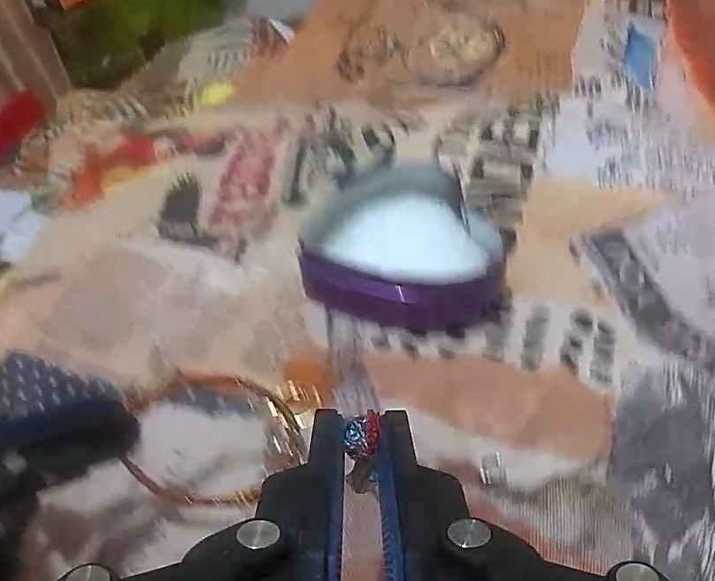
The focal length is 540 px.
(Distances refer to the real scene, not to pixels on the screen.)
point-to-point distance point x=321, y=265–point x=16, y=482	16.7 cm
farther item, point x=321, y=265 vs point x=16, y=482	point x=321, y=265
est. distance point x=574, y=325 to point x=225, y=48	111.6 cm
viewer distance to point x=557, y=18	59.3 cm
